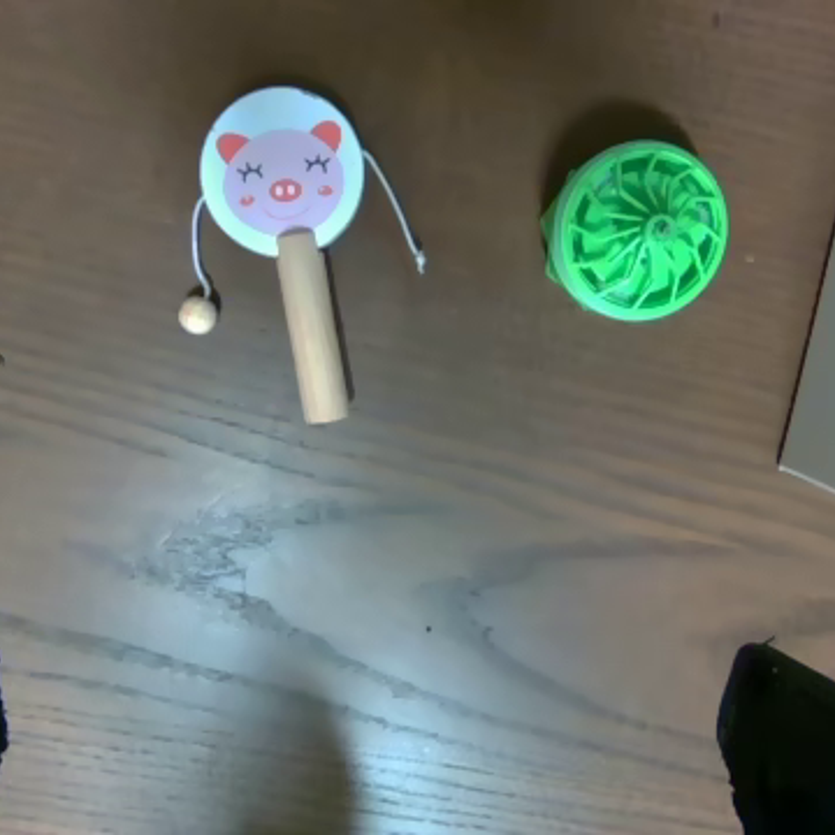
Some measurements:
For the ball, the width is 0.05 metres.
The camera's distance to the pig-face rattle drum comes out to 0.23 metres.
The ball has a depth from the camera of 0.22 metres.
